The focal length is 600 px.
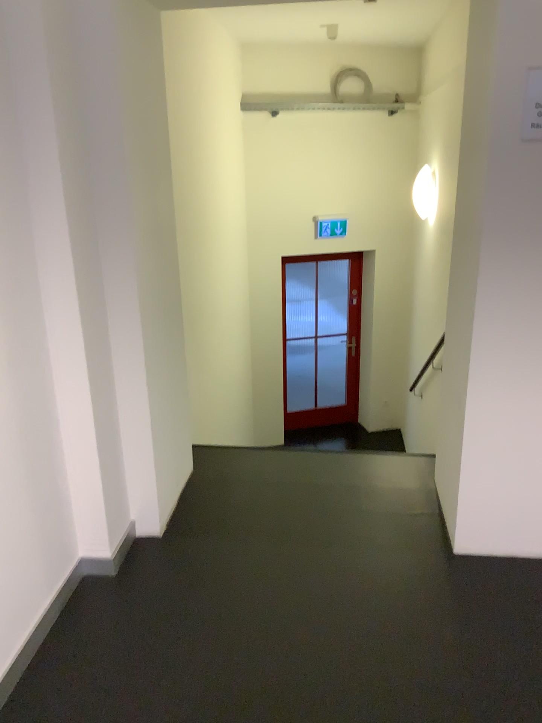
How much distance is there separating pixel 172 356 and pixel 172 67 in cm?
203

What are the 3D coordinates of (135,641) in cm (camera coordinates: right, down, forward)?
(-45, 97, 202)

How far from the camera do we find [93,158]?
2.11m

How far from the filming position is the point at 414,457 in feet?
10.7

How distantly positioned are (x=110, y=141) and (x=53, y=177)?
353 mm

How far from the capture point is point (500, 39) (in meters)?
1.88

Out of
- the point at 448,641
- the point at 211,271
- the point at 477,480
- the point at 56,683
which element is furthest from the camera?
the point at 211,271

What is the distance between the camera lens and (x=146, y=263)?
7.87ft

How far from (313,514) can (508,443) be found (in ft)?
3.03

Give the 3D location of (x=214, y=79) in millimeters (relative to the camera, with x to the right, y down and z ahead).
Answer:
(-361, -1793, 3924)

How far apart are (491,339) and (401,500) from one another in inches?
39.9

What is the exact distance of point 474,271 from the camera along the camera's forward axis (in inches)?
84.2

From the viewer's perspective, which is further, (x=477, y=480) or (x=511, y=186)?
(x=477, y=480)

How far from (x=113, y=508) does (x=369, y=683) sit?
1155 mm

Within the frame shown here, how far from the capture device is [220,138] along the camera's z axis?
4.05 meters

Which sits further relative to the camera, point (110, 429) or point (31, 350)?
point (110, 429)

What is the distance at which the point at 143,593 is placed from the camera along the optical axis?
225cm

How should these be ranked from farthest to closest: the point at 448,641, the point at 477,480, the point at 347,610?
the point at 477,480 > the point at 347,610 > the point at 448,641

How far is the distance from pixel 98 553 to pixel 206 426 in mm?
1895

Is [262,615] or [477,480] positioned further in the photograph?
[477,480]

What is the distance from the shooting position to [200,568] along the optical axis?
238 centimetres

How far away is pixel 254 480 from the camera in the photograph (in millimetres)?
3033

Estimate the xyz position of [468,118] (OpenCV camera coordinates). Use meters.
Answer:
(0.74, -0.88, 2.25)
